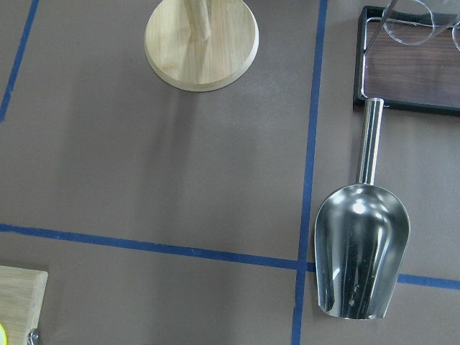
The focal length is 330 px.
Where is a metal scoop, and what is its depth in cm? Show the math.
Position in the image: (361, 226)
Opposite edges: (320, 208), (405, 208)
Apparent span = 405 − 320 = 85 px
Real span ≈ 8.6 cm
Distance = focal length × real span ÷ apparent span = 330 × 8.6 ÷ 85 = 33.4 cm
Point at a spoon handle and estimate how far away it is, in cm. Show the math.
Position in the image: (374, 104)
Opposite edges: (365, 183), (375, 98)
Apparent span = √((375 − 365)² + (183 − 98)²) = 86 px
Real span ≈ 9.3 cm
Distance = focal length × real span ÷ apparent span = 330 × 9.3 ÷ 86 = 35.7 cm
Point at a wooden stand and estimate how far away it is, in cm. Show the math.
Position in the image: (202, 42)
Opposite edges: (145, 45), (257, 45)
Apparent span = 257 − 145 = 112 px
Real span ≈ 14.6 cm
Distance = focal length × real span ÷ apparent span = 330 × 14.6 ÷ 112 = 43.0 cm
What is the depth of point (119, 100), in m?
0.432
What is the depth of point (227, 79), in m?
0.424
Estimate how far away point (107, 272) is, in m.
0.386
